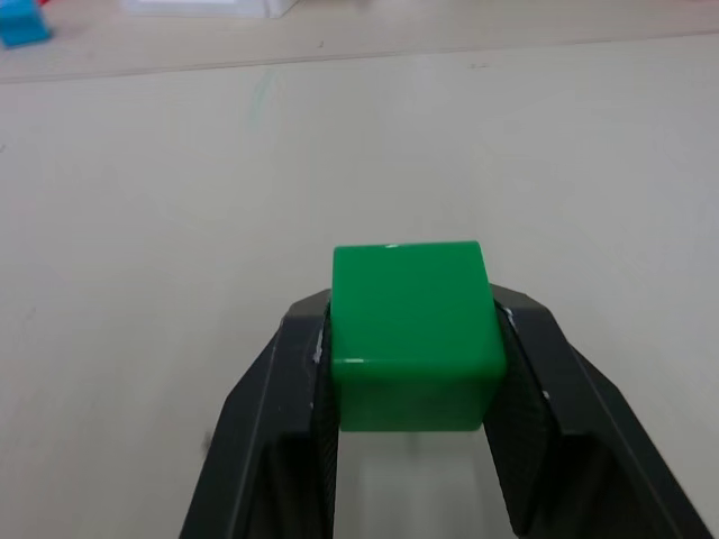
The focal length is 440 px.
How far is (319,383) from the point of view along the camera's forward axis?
64 mm

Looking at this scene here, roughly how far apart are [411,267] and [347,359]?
0.020 metres

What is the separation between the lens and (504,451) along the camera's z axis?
0.072 metres

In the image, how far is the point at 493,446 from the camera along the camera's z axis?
0.251 ft

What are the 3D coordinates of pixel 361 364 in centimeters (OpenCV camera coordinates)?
(0.0, 1.6, 7.0)

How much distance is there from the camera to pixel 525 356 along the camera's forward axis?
6.4 cm

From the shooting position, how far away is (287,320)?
0.241 feet

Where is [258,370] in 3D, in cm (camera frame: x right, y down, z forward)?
(-1.5, 1.5, 6.4)

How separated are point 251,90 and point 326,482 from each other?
24.0cm

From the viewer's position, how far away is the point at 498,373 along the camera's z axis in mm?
70

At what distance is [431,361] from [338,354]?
0.015 metres

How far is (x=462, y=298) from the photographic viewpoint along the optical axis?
0.248 feet

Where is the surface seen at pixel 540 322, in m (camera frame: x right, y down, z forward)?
(0.029, 0.009, 0.070)

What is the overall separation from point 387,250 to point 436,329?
0.68 inches

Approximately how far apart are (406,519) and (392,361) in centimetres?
3.7

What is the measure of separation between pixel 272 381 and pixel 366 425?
3.1 cm

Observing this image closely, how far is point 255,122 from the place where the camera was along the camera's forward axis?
22.5cm

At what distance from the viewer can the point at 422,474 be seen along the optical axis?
88mm
